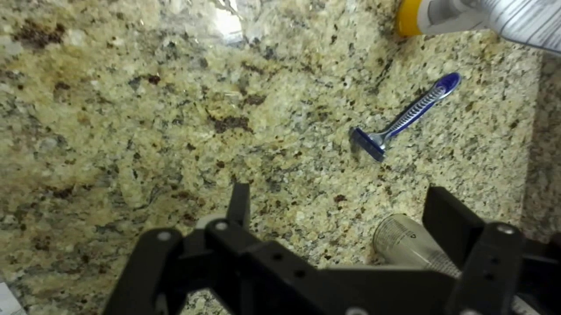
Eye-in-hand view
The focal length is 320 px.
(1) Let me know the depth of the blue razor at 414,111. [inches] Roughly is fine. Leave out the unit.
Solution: 13
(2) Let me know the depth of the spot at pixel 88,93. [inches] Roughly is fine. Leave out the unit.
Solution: 9
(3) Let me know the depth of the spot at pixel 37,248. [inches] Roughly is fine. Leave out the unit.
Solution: 9
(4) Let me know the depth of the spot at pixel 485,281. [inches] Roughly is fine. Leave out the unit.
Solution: 3
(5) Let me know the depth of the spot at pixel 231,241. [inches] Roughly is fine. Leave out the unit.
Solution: 4
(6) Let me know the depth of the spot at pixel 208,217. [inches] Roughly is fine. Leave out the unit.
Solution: 11
